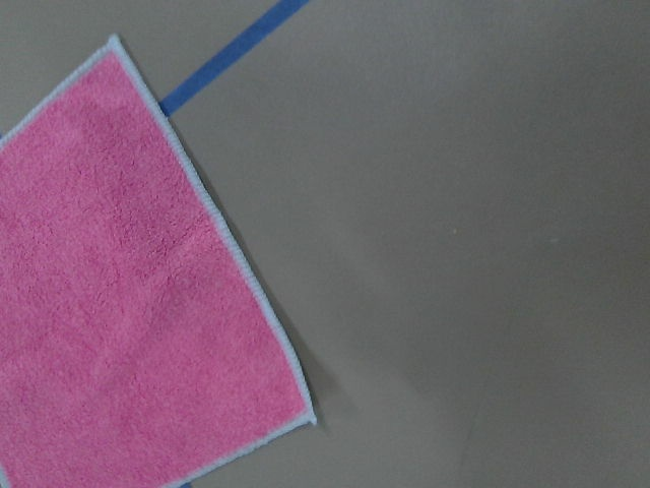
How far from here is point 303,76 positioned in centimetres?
23.0

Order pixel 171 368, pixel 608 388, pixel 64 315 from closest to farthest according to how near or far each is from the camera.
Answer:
pixel 608 388
pixel 171 368
pixel 64 315

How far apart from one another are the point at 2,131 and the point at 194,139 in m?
0.14

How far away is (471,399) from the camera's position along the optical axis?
220 mm

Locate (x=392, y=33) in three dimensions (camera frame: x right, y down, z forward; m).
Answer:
(0.031, -0.096, 0.215)

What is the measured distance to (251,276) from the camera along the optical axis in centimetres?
24.8

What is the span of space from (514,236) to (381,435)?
0.12m

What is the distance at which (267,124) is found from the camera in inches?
9.35

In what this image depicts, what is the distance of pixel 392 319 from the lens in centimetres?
22.8

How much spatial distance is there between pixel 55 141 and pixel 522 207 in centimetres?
26.3

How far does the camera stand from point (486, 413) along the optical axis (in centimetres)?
21.8

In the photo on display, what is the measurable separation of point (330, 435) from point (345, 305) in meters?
0.07

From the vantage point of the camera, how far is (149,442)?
277mm

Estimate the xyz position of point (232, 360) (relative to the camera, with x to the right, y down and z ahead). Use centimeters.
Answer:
(-5.1, 6.5, 25.6)

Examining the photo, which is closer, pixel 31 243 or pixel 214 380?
pixel 214 380

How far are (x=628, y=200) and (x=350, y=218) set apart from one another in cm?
11.9

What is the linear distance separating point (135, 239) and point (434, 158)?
170mm

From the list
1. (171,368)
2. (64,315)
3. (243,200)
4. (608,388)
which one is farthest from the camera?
(64,315)

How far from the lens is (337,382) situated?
0.24 meters

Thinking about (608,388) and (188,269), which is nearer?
(608,388)

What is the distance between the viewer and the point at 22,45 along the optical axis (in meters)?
0.28

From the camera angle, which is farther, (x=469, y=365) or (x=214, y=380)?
(x=214, y=380)

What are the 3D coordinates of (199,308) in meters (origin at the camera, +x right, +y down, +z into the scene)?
(-0.070, 0.037, 0.260)
